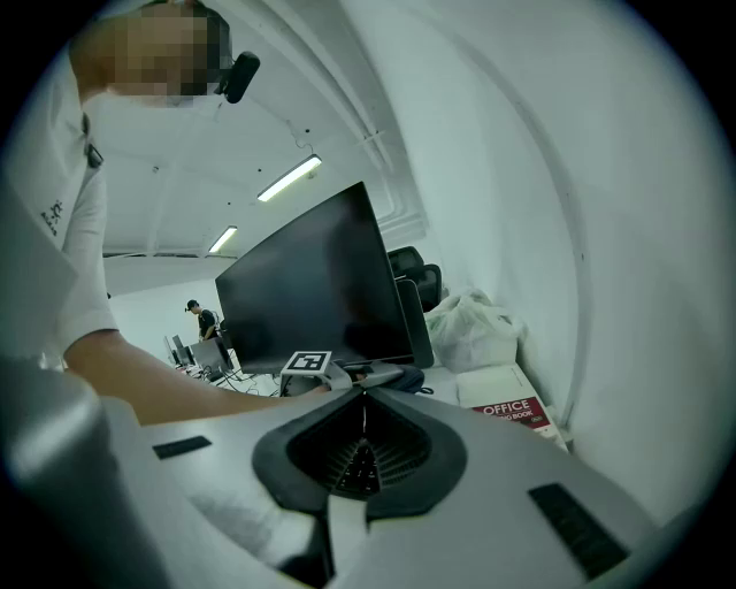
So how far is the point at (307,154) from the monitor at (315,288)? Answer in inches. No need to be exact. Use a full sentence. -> The real-world distance between the point at (307,154) and the monitor at (315,288) is approximately 125 in.
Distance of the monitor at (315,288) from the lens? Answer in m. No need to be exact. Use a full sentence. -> In this image, the depth of the monitor at (315,288) is roughly 0.36 m.
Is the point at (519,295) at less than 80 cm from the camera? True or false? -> true
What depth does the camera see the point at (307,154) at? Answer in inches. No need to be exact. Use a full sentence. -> The distance from the camera to the point at (307,154) is 90 in.
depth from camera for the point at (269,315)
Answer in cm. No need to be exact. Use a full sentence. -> Relative to the camera, the point at (269,315) sits at a depth of 43 cm.
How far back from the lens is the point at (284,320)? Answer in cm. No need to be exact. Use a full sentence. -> The distance between the lens and the point at (284,320) is 41 cm.
